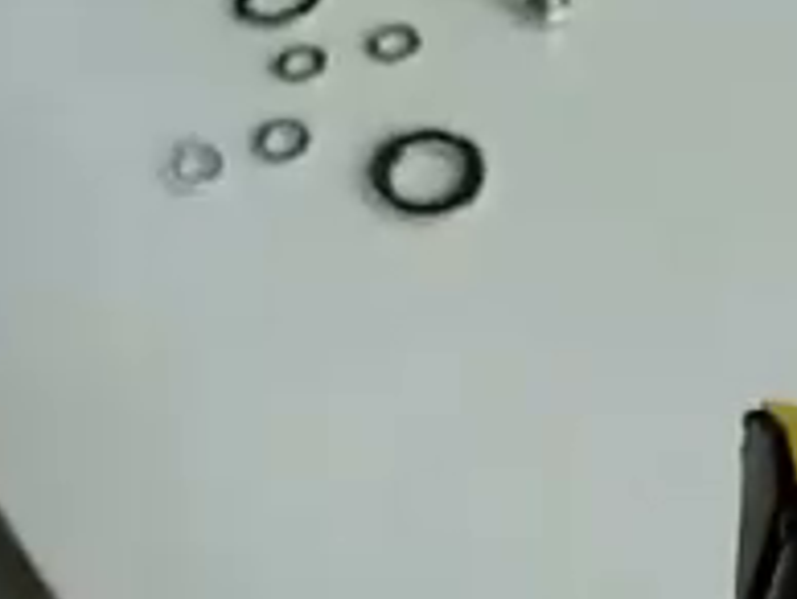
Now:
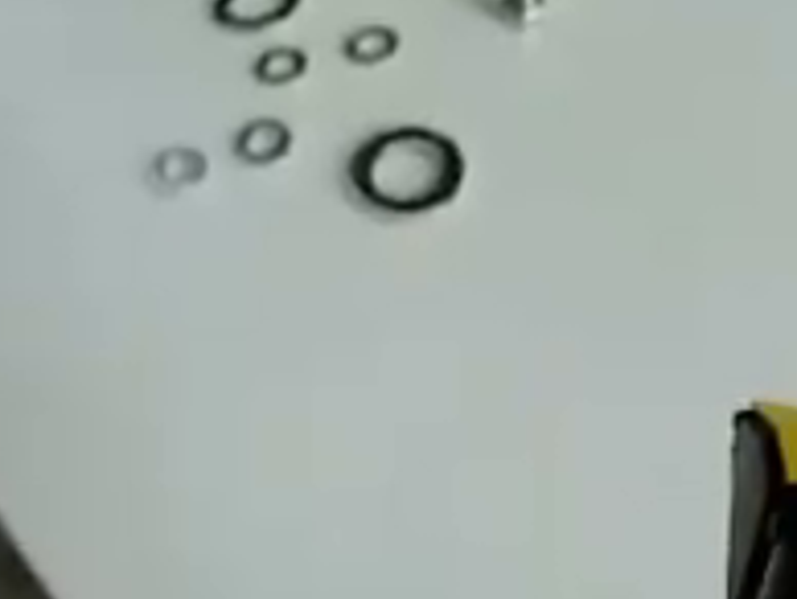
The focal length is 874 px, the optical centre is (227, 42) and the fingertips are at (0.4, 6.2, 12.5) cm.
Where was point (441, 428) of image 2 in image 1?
[454, 438]
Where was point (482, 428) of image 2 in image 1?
[496, 439]
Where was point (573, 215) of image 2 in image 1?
[595, 220]
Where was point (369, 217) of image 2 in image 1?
[387, 219]
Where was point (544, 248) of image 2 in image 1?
[561, 253]
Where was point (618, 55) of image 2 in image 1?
[640, 57]
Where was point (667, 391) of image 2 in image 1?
[681, 399]
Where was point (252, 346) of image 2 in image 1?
[264, 348]
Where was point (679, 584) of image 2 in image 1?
[688, 588]
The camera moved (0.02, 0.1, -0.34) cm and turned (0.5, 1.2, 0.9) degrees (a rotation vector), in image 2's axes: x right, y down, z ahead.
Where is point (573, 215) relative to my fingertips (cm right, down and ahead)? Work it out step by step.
Same point in image 1: (595, 220)
Lens distortion: too large to triangulate
Depth ~ 22.9 cm
Right of the camera ~ 9.7 cm
Down from the camera ~ 4.9 cm
From the fingertips = (right, down, depth) - fingertips = (9.7, 4.9, 22.9) - (0.4, 6.2, 12.5) = (9.3, -1.3, 10.4) cm
Between the fingers? no
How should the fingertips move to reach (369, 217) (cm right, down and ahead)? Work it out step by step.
Same point in image 1: (387, 219)
Lens distortion: small
Corrected for the turn = (387, 219) rotated by (-0.5, -1.2, -0.9) degrees = (371, 224)
Parallax in y = 224 - 217 = 7 px, too small to triangulate
Depth ~ 24.9 cm
Right of the camera = (x - centre x) * depth / focal length = (369 - 227) * 24.9 / 874 = 4.0 cm
Down from the camera = (y - centre y) * depth / focal length = (217 - 42) * 24.9 / 874 = 5.0 cm
From the fingertips = (right, down, depth) - fingertips = (4.0, 5.0, 24.9) - (0.4, 6.2, 12.5) = (3.6, -1.2, 12.4) cm
Between the fingers? no
